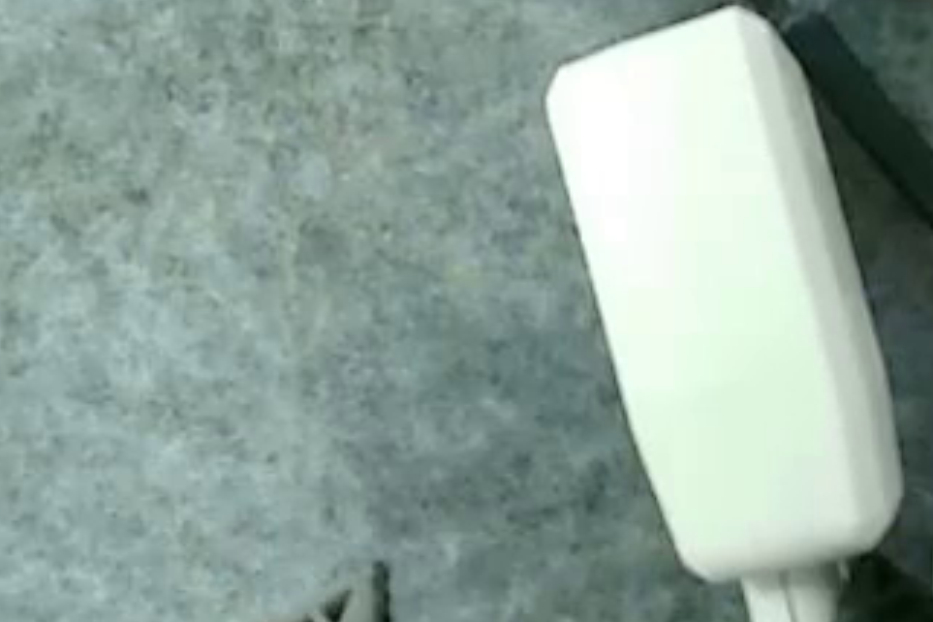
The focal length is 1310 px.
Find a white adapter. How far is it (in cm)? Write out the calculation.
Pixel: (725, 326)
Opposite edges: (614, 368), (866, 298)
Span in pixels = √((866 - 614)² + (368 - 298)²) = 262 px
True span ≈ 2.4 cm
Depth = focal length · true span / span in pixels = 1310 · 2.4 / 262 = 12.0 cm
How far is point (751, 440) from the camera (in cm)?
11.4
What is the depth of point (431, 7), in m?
0.148
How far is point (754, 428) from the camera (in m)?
0.114
